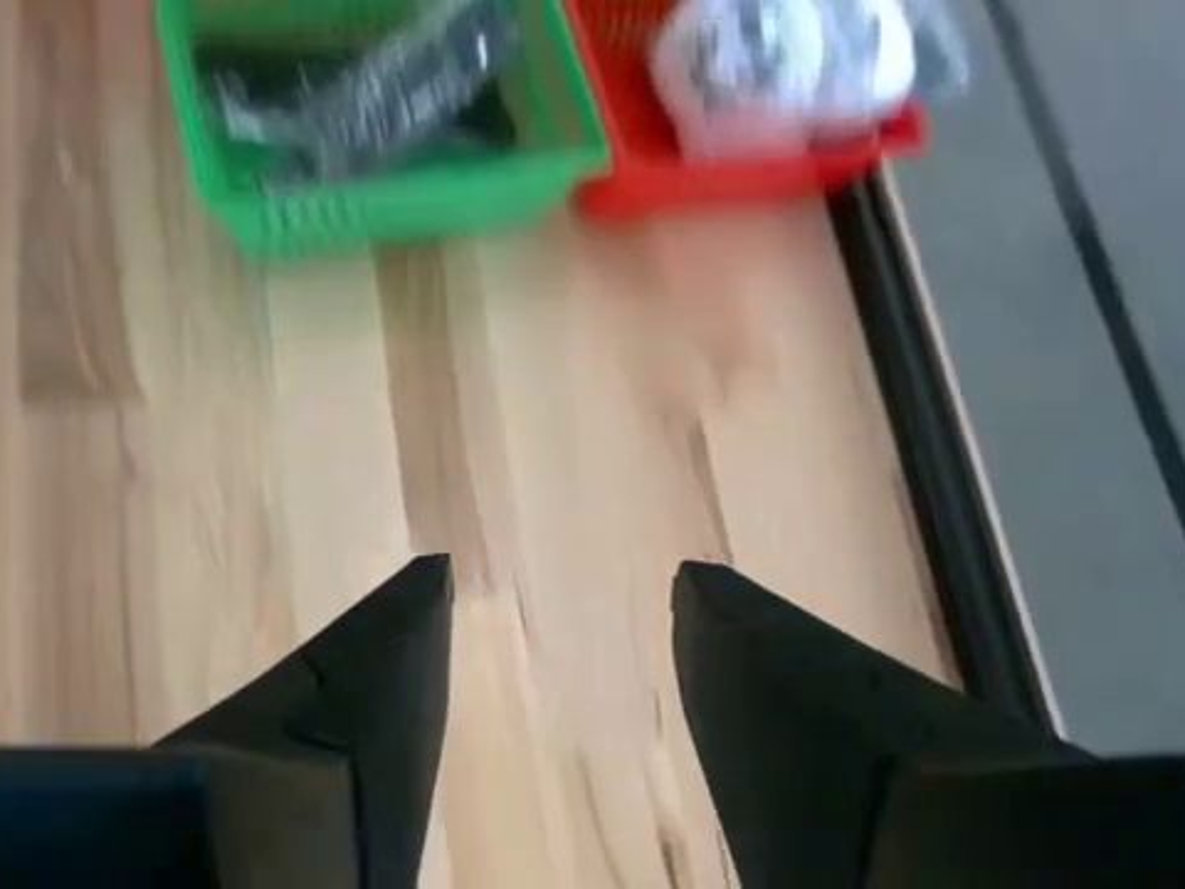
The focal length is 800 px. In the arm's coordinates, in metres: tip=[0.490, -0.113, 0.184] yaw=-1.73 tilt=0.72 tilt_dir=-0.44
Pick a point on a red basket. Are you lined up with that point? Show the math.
Red basket: pixel (652, 183)
Where the gripper would land if lowered vertically: (386, 669)
Offset right in the image ≈ 0.092 m
Offset up in the image ≈ 0.189 m
Image right, in the arm's axes = (cos(yaw), sin(yaw)) = (cos(-1.73), sin(-1.73)) = (-0.159, -0.987)
Image up, in the arm's axes = (-sin(yaw), cos(yaw)) = (0.987, -0.159)
Move = offset right × image right + offset up × image up = 0.092 × (-0.159, -0.987) + 0.189 × (0.987, -0.159) = (0.172, -0.121) m
New position = tip + move = (0.490, -0.113) + (0.172, -0.121) = (0.662, -0.234) m
Length of the move = √(0.172² + (-0.121)²) = 0.210 m
Lined up (within 0.02 m)? 0.210 ≥ 0.02, so no
